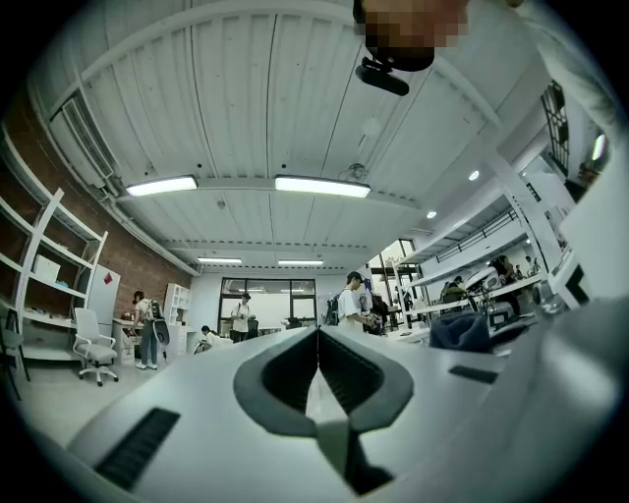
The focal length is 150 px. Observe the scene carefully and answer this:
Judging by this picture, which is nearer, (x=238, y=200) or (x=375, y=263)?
(x=238, y=200)

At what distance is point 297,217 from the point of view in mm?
2780

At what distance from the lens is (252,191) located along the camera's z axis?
1.785 meters

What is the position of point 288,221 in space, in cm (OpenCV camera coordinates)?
(-52.7, -61.2, 286.5)

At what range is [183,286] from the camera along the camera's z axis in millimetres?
3813

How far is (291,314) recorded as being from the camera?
15.748 feet

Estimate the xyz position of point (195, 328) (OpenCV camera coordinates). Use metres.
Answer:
(-3.883, 2.479, 3.689)

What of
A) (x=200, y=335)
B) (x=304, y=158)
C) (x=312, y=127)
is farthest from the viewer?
(x=200, y=335)

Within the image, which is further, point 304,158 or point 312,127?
point 304,158

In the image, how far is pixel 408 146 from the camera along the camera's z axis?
1486mm

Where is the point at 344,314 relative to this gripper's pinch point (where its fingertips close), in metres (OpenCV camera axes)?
(0.334, 0.676, 1.515)

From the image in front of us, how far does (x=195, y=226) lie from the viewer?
2669 mm

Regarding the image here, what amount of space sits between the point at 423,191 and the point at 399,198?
0.488 metres

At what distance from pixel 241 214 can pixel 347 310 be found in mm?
2413

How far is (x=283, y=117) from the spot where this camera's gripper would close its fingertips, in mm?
1850

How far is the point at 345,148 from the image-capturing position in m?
1.574

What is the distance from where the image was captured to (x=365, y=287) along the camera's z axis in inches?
222.09

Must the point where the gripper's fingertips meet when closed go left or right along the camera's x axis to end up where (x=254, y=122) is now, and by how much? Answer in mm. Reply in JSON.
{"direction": "left", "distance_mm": 656}

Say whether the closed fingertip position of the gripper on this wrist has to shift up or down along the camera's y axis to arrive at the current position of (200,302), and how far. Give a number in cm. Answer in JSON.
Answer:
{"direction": "down", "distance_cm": 161.9}

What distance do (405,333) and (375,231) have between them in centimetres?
239.5

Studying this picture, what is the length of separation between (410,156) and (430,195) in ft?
3.168

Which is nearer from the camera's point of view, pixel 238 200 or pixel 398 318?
pixel 238 200

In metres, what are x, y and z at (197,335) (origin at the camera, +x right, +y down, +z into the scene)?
(-3.781, 2.675, 3.614)

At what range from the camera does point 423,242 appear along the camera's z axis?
24.643 feet

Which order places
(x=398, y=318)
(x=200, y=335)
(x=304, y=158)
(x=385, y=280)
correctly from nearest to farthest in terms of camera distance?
(x=304, y=158) < (x=200, y=335) < (x=398, y=318) < (x=385, y=280)

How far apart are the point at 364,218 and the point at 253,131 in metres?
2.424

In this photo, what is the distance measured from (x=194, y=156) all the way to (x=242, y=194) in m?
0.891
